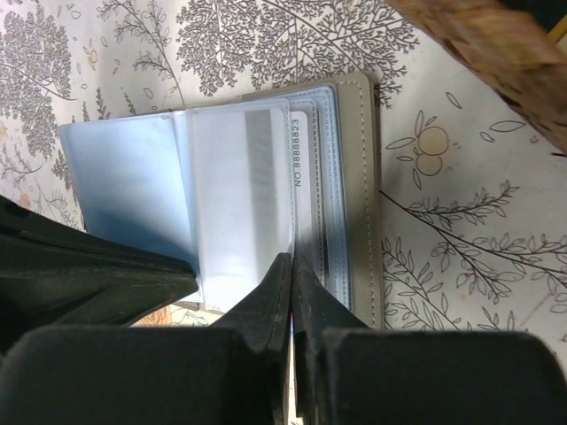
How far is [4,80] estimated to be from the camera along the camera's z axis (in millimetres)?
315

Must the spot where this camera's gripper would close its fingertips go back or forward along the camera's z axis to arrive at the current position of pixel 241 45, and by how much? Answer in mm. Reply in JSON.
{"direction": "forward", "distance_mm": 19}

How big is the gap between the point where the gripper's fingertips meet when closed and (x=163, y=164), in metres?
0.079

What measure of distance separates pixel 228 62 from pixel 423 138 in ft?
0.314

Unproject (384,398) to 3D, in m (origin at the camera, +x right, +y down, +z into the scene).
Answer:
(0.008, 0.015, 0.030)

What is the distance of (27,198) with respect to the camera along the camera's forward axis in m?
0.320

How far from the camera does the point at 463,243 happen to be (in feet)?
0.407

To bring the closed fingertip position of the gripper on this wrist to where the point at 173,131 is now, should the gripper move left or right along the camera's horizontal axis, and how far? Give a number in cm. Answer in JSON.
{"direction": "left", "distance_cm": 5.3}

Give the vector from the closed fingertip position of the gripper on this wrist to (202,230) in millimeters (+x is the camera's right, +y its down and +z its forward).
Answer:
(-41, -12, 28)

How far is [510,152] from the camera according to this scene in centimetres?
11.3

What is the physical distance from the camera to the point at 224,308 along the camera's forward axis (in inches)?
7.24

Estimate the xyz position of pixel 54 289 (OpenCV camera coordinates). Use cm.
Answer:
(-9.5, 3.2, 16.1)

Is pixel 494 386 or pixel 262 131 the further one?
pixel 262 131

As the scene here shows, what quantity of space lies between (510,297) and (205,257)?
0.125 m

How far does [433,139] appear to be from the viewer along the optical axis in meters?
0.126

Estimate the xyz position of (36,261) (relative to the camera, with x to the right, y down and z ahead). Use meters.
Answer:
(-0.095, 0.019, 0.150)

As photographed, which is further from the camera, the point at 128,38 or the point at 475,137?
the point at 128,38

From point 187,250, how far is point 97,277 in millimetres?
40

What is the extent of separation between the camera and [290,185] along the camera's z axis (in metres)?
0.147

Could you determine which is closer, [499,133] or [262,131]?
[499,133]

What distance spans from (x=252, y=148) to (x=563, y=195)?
0.106 m

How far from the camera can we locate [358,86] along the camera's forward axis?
5.30 inches

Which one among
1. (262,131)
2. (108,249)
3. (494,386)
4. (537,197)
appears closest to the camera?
(494,386)

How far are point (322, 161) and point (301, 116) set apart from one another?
0.059 ft

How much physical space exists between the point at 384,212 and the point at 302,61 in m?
0.067

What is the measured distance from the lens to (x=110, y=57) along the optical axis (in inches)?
8.90

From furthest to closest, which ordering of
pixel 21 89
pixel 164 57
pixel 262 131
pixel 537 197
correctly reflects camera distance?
pixel 21 89, pixel 164 57, pixel 262 131, pixel 537 197
